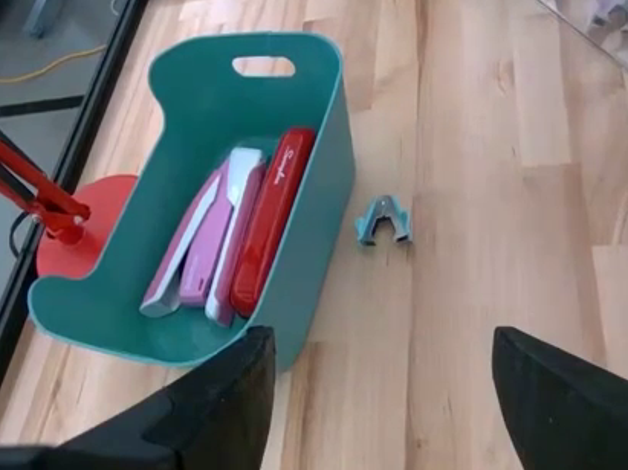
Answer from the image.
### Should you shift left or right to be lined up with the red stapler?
left

